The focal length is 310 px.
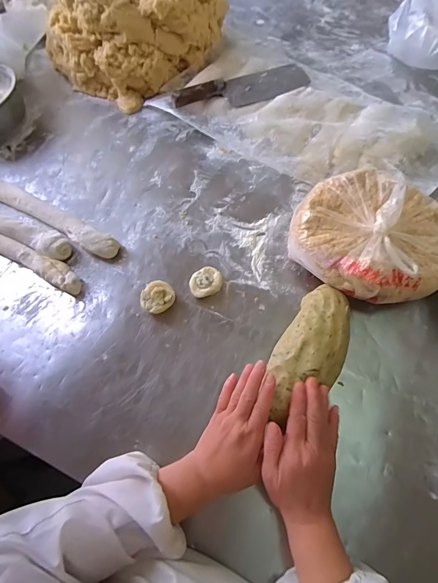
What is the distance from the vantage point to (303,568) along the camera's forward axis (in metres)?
0.336

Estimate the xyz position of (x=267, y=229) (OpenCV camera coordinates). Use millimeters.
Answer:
(90, -115, 578)

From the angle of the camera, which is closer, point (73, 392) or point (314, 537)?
point (314, 537)

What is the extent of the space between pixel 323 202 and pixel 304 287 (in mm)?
141

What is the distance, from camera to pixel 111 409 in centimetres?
46.5

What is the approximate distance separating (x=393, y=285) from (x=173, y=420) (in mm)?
365

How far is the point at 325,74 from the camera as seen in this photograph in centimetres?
74.8

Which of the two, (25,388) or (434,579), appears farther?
(25,388)

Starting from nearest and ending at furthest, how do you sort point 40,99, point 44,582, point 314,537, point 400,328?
point 44,582, point 314,537, point 400,328, point 40,99

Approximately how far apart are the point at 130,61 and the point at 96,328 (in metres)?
0.563

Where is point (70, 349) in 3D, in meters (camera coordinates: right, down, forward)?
(-0.234, 0.092, 0.505)

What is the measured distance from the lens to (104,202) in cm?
62.4

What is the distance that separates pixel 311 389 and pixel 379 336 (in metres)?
0.181

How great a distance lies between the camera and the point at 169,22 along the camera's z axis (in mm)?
633

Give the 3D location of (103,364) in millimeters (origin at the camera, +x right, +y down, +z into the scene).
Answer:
(-178, 112, 491)

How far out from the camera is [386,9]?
83.8 cm

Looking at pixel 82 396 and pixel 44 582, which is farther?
pixel 82 396

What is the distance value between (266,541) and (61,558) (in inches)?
14.18

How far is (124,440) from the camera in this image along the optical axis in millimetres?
444

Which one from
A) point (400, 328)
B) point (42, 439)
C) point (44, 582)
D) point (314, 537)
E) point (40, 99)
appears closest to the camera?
point (44, 582)

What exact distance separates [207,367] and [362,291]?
256 mm

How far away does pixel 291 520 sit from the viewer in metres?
0.362

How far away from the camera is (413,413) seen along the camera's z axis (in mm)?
439
